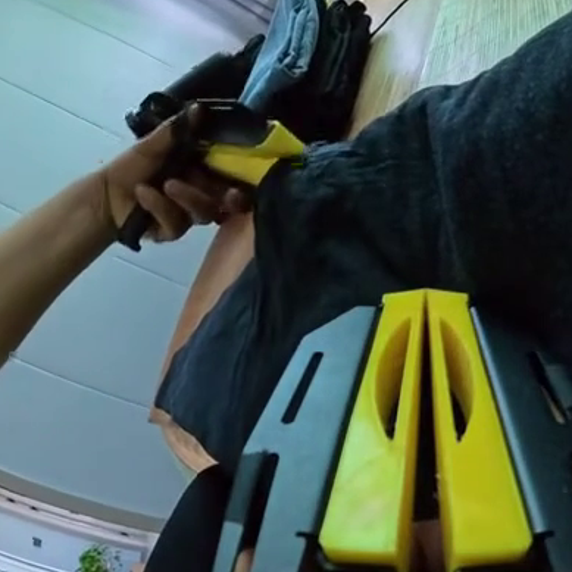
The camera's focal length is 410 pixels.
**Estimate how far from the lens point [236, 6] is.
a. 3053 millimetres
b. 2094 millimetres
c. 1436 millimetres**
b.

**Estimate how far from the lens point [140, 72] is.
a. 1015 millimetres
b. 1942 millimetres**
b.

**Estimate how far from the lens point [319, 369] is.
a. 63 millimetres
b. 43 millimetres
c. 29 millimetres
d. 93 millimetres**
d.

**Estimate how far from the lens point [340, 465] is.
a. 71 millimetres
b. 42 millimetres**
a.

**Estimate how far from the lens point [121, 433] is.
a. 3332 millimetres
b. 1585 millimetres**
b.

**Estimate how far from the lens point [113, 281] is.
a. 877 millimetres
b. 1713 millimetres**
b.

